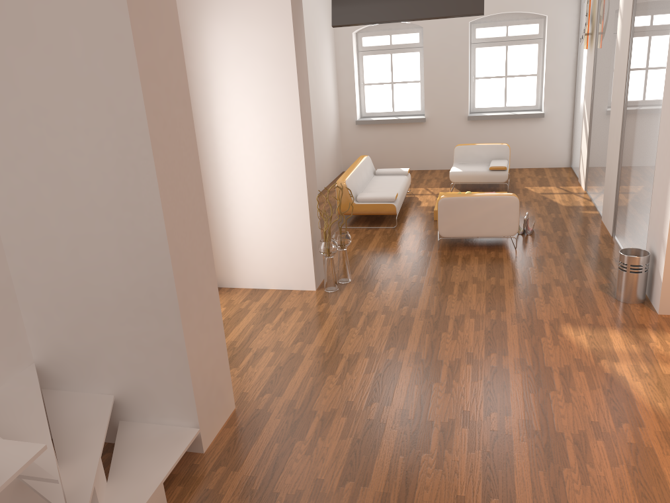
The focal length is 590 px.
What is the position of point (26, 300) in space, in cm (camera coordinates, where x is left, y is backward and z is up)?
(192, -365, -30)

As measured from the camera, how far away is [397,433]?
3.77 meters

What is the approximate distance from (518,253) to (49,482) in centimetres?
537

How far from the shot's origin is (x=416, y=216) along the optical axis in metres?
8.42

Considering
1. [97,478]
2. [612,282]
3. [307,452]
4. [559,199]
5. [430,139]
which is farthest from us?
[430,139]

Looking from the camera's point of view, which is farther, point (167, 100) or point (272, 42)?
point (272, 42)

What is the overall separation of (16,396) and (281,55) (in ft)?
11.6

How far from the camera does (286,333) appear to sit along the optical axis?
5.20 meters

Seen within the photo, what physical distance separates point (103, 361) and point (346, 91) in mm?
8610

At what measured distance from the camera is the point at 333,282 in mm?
5996

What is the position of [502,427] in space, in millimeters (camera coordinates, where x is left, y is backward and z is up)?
(-1069, -3750, -1126)

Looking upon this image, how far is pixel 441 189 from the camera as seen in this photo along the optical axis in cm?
979

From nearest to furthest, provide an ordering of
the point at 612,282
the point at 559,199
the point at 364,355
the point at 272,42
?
the point at 364,355 → the point at 272,42 → the point at 612,282 → the point at 559,199

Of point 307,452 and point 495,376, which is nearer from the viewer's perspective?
point 307,452

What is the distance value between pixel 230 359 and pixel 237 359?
0.20 ft

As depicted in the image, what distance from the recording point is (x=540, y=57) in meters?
10.5

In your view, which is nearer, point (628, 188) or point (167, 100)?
point (167, 100)

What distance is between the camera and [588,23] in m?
8.45

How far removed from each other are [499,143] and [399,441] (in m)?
7.19

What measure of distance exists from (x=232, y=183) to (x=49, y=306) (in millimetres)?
2606

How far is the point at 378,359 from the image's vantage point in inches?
184

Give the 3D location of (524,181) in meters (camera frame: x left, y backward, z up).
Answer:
(-3.20, -9.92, 1.18)

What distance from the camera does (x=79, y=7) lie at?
9.57 feet
